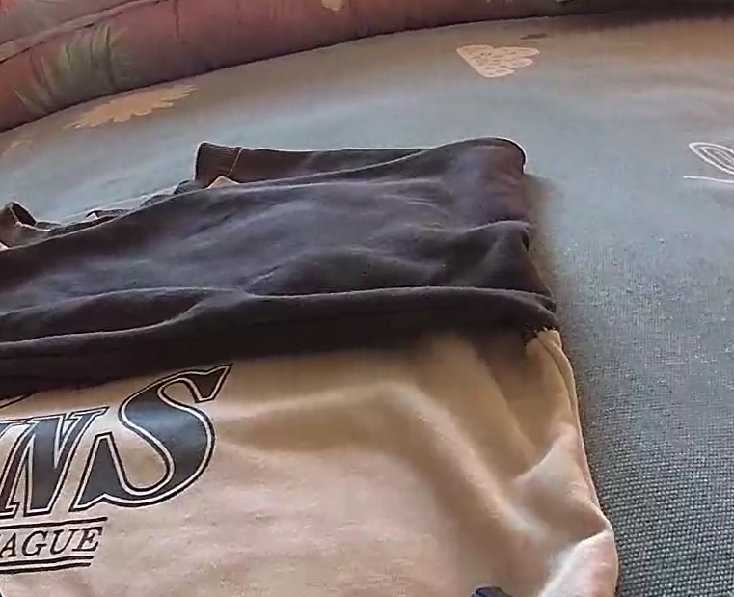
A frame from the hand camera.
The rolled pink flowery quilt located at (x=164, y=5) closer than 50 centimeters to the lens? no
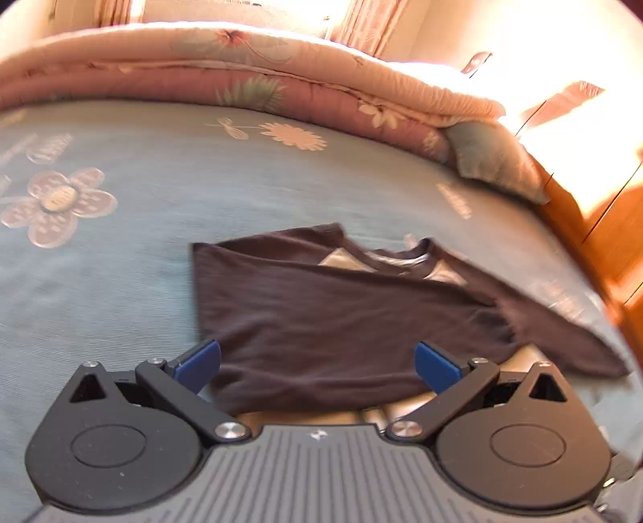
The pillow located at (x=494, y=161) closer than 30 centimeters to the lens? no
